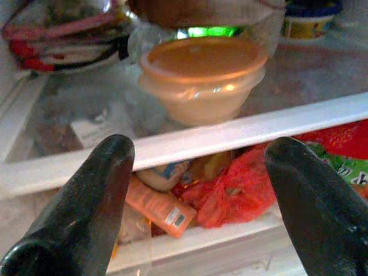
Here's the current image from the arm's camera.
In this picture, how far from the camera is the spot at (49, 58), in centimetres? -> About 33.6 centimetres from the camera.
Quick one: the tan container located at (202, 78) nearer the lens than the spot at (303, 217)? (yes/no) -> no
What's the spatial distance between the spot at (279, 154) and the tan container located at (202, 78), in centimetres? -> approx 13.9 centimetres
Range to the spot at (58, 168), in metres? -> Maybe 0.210 metres.
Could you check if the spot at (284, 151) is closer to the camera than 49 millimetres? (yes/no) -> no
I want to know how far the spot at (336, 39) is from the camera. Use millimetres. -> Depth: 411 millimetres.
